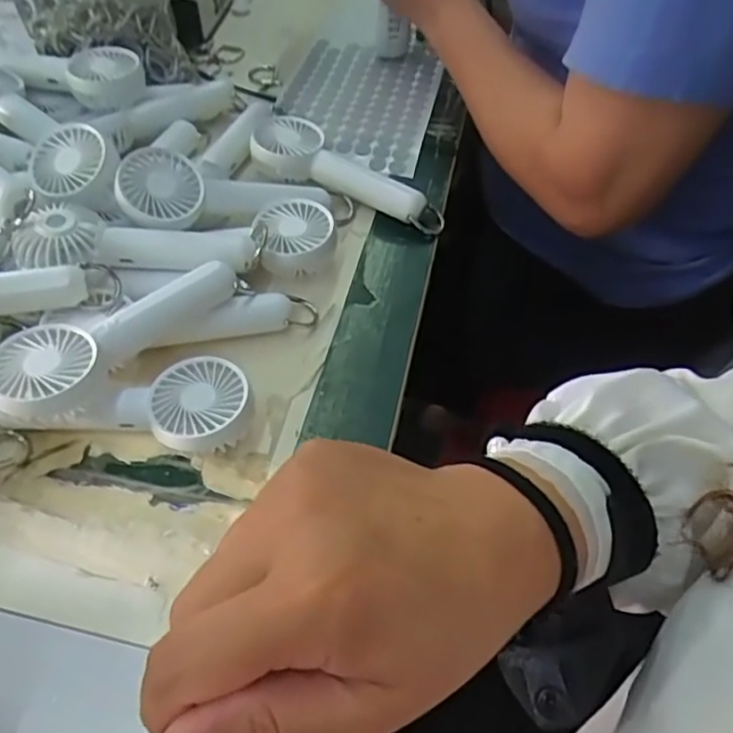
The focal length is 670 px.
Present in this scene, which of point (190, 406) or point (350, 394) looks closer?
point (190, 406)

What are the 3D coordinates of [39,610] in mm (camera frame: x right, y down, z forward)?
(-161, 120, 325)

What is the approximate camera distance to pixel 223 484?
0.367m

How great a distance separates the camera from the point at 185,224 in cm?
44.4

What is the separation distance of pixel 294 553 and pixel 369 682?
4.0 centimetres

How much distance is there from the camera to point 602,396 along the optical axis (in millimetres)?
290

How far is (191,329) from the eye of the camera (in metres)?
0.405

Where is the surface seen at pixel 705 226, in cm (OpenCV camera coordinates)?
(28.0, -11.5, 55.3)

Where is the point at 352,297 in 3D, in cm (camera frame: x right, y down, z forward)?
(-1.0, -4.7, 45.4)

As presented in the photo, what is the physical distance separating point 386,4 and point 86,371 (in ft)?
1.409

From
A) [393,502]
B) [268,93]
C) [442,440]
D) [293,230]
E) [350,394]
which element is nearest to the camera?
[393,502]

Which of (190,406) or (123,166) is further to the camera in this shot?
(123,166)

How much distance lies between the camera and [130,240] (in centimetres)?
42.1

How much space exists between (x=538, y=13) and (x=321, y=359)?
31.9cm

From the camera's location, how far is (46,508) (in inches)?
13.90

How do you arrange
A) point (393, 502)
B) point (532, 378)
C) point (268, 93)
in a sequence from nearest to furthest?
point (393, 502) → point (268, 93) → point (532, 378)

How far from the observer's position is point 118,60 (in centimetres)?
52.5

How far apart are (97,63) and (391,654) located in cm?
51.4

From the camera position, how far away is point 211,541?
348 millimetres

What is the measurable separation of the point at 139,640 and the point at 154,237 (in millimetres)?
241

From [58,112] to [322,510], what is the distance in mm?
491

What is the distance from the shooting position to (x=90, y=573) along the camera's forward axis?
334mm

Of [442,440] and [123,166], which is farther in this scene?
[442,440]
